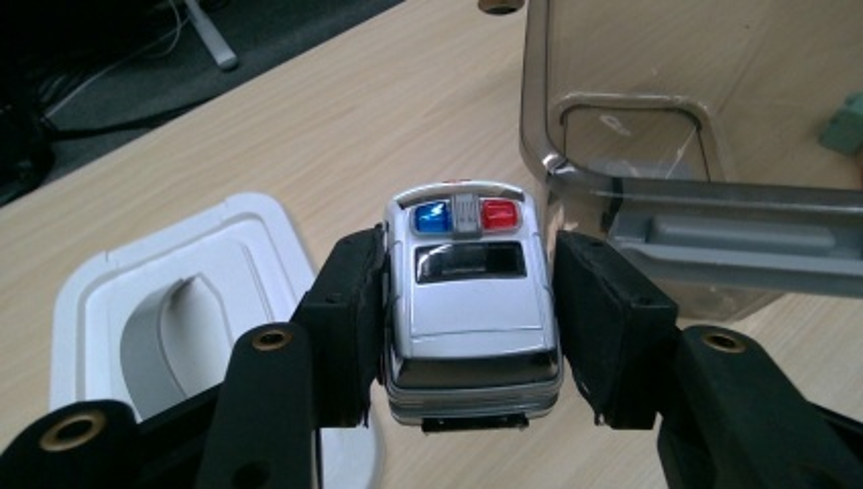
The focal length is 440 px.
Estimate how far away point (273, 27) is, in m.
1.73
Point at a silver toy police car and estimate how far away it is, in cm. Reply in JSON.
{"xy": [469, 296], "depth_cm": 9.0}
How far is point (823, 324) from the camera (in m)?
0.25
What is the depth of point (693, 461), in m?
0.07
